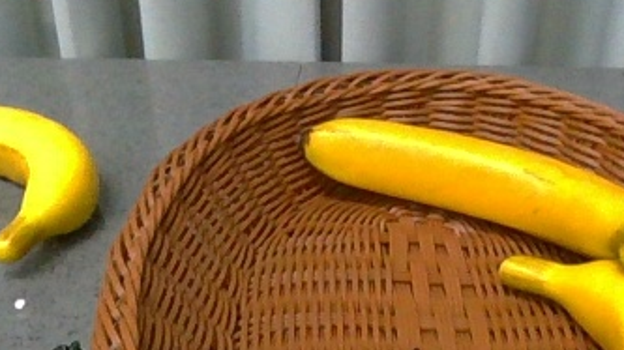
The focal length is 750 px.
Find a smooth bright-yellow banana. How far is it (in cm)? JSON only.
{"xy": [521, 189], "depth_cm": 36.5}
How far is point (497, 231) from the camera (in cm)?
39.3
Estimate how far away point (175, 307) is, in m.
0.298
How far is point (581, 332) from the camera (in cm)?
32.6
